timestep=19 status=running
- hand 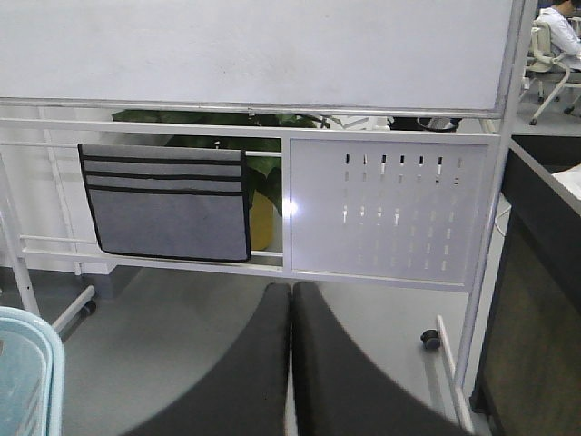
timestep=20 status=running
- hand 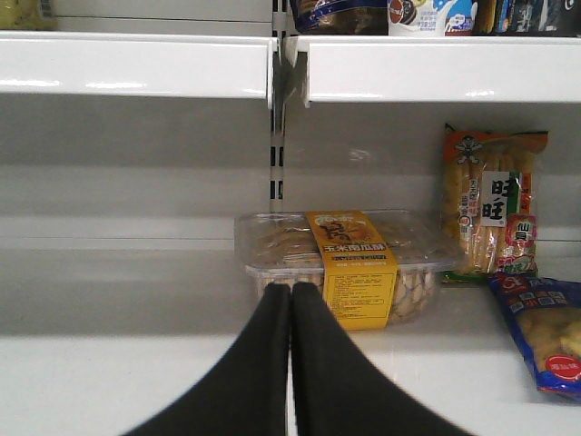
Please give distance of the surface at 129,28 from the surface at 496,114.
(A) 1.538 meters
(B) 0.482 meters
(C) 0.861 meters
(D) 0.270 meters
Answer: (B)
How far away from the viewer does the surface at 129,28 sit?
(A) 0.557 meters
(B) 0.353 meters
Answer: (A)
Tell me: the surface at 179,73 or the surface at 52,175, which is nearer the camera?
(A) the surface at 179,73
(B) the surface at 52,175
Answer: (A)
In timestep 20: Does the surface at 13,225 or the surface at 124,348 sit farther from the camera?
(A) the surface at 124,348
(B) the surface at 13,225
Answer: (B)
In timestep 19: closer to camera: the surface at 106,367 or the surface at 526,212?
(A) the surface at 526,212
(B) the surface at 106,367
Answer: (A)
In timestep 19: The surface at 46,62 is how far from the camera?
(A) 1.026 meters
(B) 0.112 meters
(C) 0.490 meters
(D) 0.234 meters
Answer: (A)
